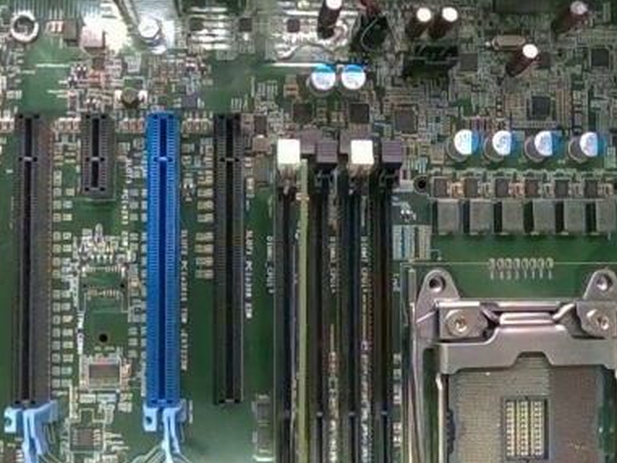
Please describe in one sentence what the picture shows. The picture shows a green computer motherboard with several long expansion slots on the left, a group of memory slots in the middle, and a metal-framed processor socket at the lower right.
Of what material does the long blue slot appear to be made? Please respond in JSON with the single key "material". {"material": "plastic"}
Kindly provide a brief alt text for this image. Close-up view of a green computer motherboard with expansion slots, memory slots and a processor socket.
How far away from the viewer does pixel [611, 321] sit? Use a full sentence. Pixel [611, 321] sits 21.1 cm from the camera.
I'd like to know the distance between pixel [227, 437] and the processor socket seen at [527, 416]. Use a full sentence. The distance of pixel [227, 437] from the processor socket seen at [527, 416] is about 9.6 cm.
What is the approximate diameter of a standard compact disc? A standard compact disc is approximately 12 centimetres in diameter.
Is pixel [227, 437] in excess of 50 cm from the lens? No
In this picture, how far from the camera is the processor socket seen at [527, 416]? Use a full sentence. The camera is separated from the processor socket seen at [527, 416] by 20.7 cm.
